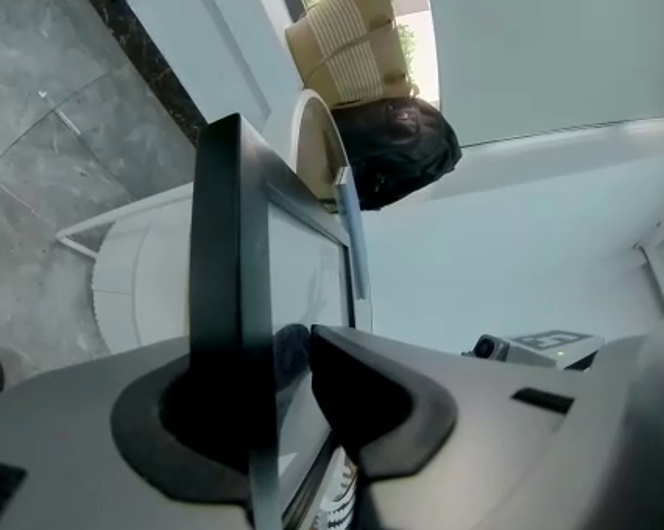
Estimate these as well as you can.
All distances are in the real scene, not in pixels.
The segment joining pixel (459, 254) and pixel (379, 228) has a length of forty-four centimetres.
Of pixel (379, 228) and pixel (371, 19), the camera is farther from pixel (379, 228).
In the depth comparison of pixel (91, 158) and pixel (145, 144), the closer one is pixel (91, 158).
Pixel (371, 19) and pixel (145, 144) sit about sixty-five centimetres from each other.
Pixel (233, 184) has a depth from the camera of seven centimetres.
